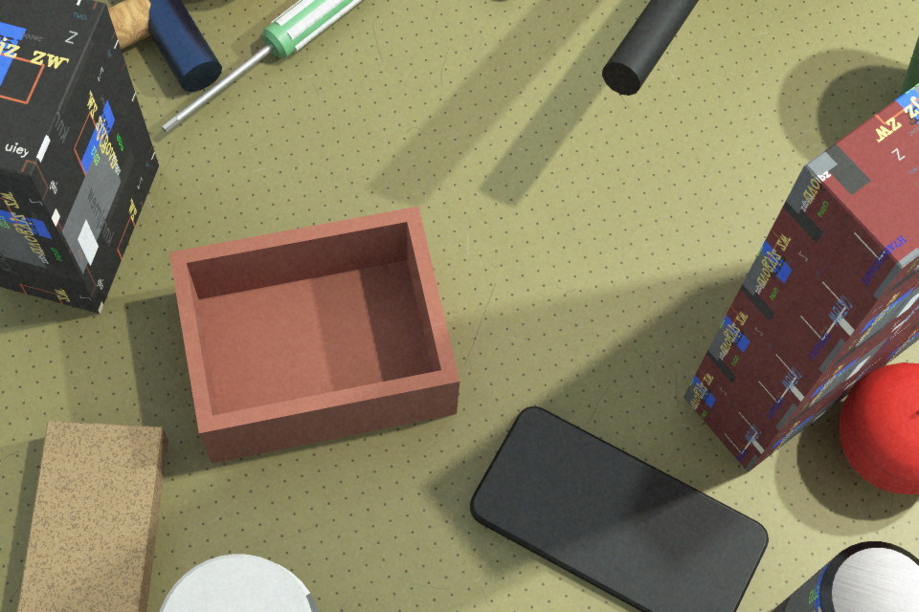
lens-to-phone near (616,519) distance:
79.7 cm
true distance the phone near (616,519) to the bin near (314,334):
19.5 cm
the spot at pixel (402,188) camera range:
87.7 cm
the spot at pixel (718,163)–the spot at pixel (918,448) distance:
21.6 cm
